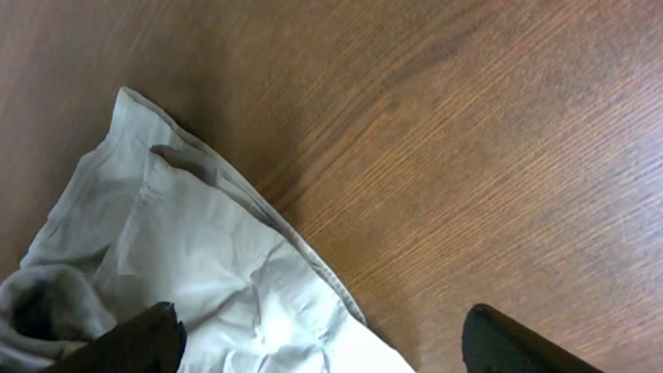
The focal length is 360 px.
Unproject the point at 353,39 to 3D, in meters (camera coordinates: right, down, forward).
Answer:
(0.013, -0.090, 0.220)

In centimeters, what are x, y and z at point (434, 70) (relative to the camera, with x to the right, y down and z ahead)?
(5.9, -6.6, 20.7)

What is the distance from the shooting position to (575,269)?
20.1 centimetres

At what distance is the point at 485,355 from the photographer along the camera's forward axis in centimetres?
8.4

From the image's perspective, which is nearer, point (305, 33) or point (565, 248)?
point (565, 248)

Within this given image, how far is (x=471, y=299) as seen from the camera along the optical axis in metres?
0.223

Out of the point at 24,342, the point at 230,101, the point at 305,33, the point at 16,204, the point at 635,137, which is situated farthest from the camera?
the point at 16,204

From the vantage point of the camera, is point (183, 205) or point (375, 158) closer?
point (375, 158)

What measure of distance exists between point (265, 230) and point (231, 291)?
0.199 feet

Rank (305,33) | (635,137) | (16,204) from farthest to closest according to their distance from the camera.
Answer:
(16,204), (305,33), (635,137)

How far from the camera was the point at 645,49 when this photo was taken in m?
0.174

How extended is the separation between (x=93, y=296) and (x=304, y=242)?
0.203m

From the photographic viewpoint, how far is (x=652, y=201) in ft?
0.602

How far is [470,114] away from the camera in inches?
8.07

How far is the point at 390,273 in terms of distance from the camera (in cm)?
23.9

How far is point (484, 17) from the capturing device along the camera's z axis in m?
0.194

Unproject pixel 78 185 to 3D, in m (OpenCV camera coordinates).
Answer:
(-0.231, -0.001, 0.321)

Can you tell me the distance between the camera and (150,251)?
0.951 ft

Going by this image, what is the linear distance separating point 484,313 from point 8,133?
1.506ft

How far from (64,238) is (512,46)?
0.396m

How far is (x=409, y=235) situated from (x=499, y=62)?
11.2 cm

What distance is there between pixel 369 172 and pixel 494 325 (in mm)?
157

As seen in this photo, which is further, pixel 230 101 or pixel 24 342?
pixel 24 342
